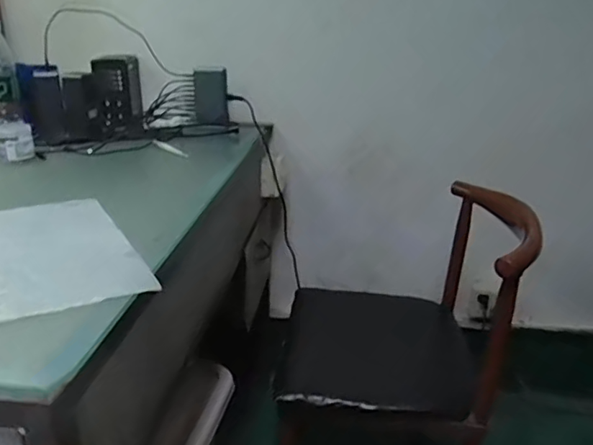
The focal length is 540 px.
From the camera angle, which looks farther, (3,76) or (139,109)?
(139,109)

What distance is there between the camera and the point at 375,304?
45.88 inches

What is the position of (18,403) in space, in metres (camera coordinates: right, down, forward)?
(-0.187, 0.122, 0.365)

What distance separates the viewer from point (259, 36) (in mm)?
1190

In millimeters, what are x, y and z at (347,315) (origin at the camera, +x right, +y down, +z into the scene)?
(112, 202, 1183)

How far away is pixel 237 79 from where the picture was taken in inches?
48.96

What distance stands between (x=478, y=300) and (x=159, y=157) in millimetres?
800

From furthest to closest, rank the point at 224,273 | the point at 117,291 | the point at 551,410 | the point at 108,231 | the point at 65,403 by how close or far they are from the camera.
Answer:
1. the point at 551,410
2. the point at 224,273
3. the point at 108,231
4. the point at 117,291
5. the point at 65,403

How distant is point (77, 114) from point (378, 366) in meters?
0.828

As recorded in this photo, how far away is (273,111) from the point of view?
3.999ft

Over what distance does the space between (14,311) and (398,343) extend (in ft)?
2.918

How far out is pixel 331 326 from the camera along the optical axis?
3.900 ft

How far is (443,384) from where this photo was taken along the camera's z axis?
47.07 inches

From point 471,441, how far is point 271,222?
591mm

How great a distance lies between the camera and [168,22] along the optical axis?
3.986ft

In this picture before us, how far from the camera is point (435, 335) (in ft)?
3.829

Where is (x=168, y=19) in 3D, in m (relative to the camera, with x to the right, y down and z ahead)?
(-0.287, -0.453, 1.211)

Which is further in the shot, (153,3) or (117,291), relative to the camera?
(153,3)

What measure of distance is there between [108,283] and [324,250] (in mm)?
928

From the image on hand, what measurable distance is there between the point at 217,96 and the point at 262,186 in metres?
0.212

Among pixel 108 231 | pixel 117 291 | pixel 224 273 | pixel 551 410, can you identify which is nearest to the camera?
pixel 117 291

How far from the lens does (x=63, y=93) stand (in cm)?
106.6

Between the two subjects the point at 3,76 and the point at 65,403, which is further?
the point at 3,76
